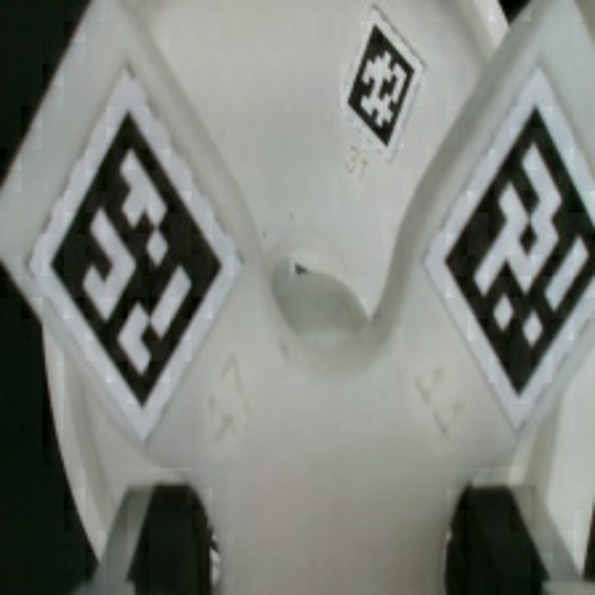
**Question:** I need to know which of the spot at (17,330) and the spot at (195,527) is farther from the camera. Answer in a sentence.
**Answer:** For the spot at (17,330) versus the spot at (195,527), the deeper object is the spot at (17,330).

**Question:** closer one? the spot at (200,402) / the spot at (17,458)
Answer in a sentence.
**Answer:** Between the spot at (200,402) and the spot at (17,458), the one that comes first in depth is the spot at (200,402).

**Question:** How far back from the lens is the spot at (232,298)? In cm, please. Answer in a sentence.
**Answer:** From the viewpoint of this photo, the spot at (232,298) is 5.8 cm away.

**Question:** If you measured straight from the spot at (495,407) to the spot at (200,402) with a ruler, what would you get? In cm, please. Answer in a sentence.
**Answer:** The direct distance between the spot at (495,407) and the spot at (200,402) works out to 4.3 cm.

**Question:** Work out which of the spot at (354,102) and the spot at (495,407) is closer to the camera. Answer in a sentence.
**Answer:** Of the spot at (354,102) and the spot at (495,407), the shallower in depth is the spot at (495,407).

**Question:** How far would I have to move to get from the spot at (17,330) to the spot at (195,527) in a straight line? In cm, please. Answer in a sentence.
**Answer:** The straight-line distance between the spot at (17,330) and the spot at (195,527) is 15.1 cm.

